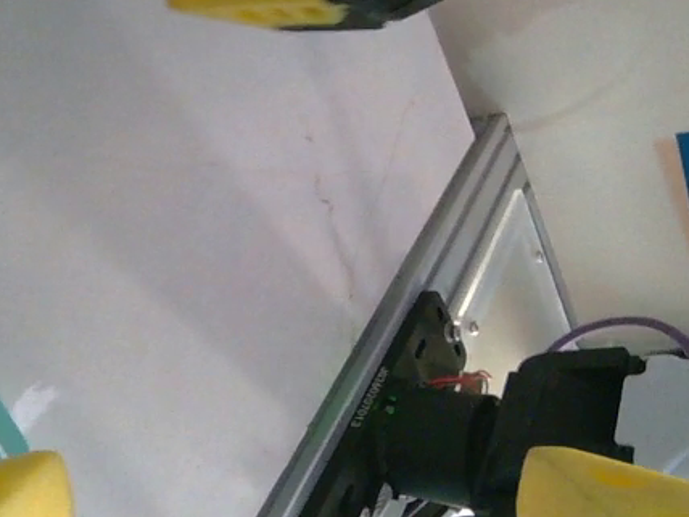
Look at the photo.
Given 1100 mm, is the surface at <504, 79> nearer the camera than that?

Yes.

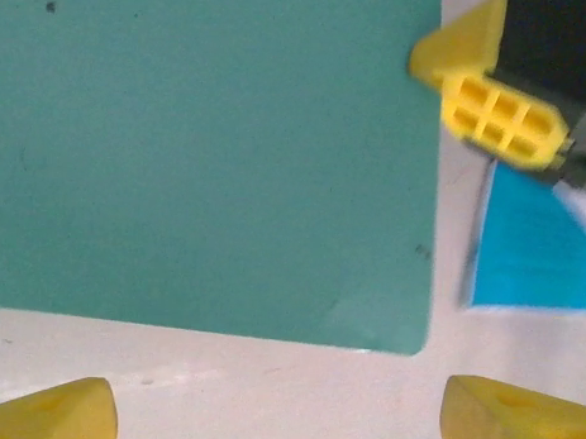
Given 200 mm, is the surface at <515, 382> nearer the camera than that?

No.

